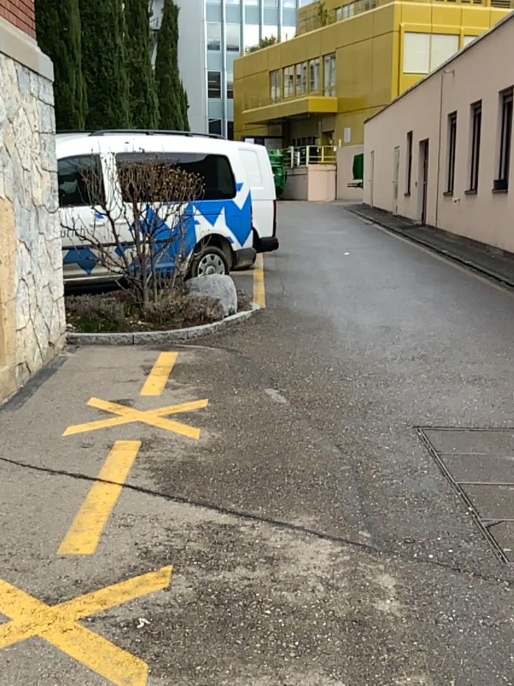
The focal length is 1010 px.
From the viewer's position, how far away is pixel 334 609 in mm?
3580

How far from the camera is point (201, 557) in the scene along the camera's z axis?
4033mm

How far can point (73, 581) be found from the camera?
3787 mm

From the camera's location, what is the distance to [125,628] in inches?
132

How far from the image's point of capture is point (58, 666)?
10.2ft

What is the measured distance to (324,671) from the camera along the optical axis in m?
3.12

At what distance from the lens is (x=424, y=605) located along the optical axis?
12.0 ft
